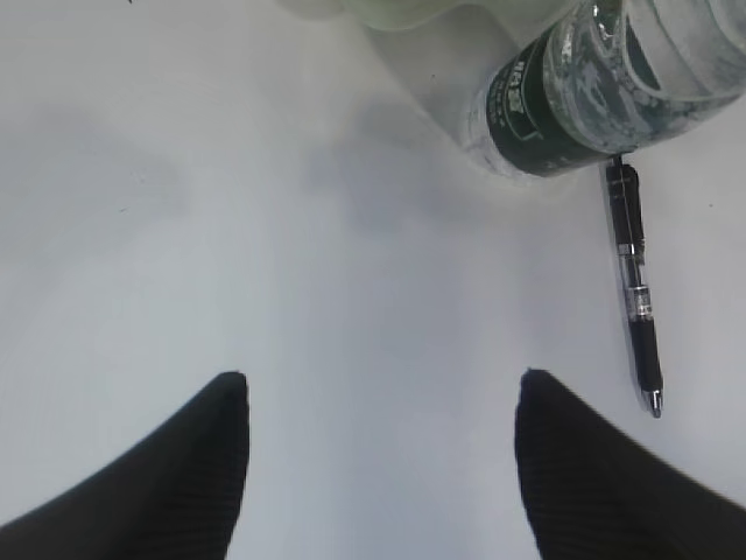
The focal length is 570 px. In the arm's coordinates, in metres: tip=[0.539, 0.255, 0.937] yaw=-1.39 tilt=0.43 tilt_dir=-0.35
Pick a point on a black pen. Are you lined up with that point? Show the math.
Black pen: pixel (623, 180)
Spot straight below the gripper: (304, 325)
Error right in the picture ≈ 0.167 m
Error up in the picture ≈ 0.076 m
Picture right, in the arm's axes = (cos(yaw), sin(yaw)) = (cos(-1.39), sin(-1.39)) = (0.180, -0.984)
Picture up, in the arm's axes = (-sin(yaw), cos(yaw)) = (0.984, 0.180)
Move = error right × picture right + error up × picture up = 0.167 × (0.180, -0.984) + 0.076 × (0.984, 0.180) = (0.105, -0.151) m
Goal = tip + move = (0.539, 0.255) + (0.105, -0.151) = (0.644, 0.104) m
Length of the move = √(0.105² + (-0.151)²) = 0.184 m
Lined up (within 0.02 m)? 0.184 ≥ 0.02, so no
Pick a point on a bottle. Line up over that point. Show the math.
Bottle: pixel (625, 75)
Spot straight below the gripper: (304, 325)
Error right in the picture ≈ 0.089 m
Error up in the picture ≈ 0.092 m
Picture right, in the arm's axes = (cos(yaw), sin(yaw)) = (cos(-1.39), sin(-1.39)) = (0.180, -0.984)
Picture up, in the arm's axes = (-sin(yaw), cos(yaw)) = (0.984, 0.180)
Move = error right × picture right + error up × picture up = 0.089 × (0.180, -0.984) + 0.092 × (0.984, 0.180) = (0.107, -0.071) m
Goal = tip + move = (0.539, 0.255) + (0.107, -0.071) = (0.646, 0.184) m
Length of the move = √(0.107² + (-0.071)²) = 0.128 m
Already lined up (within 0.02 m)? 0.128 ≥ 0.02, so no
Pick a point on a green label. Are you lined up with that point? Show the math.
Green label: pixel (527, 133)
Spot straight below the gripper: (304, 325)
Error right in the picture ≈ 0.087 m
Error up in the picture ≈ 0.086 m
Picture right, in the arm's axes = (cos(yaw), sin(yaw)) = (cos(-1.39), sin(-1.39)) = (0.180, -0.984)
Picture up, in the arm's axes = (-sin(yaw), cos(yaw)) = (0.984, 0.180)
Move = error right × picture right + error up × picture up = 0.087 × (0.180, -0.984) + 0.086 × (0.984, 0.180) = (0.100, -0.070) m
Goal = tip + move = (0.539, 0.255) + (0.100, -0.070) = (0.639, 0.185) m
Length of the move = √(0.100² + (-0.070)²) = 0.122 m
Lined up (within 0.02 m)? 0.122 ≥ 0.02, so no
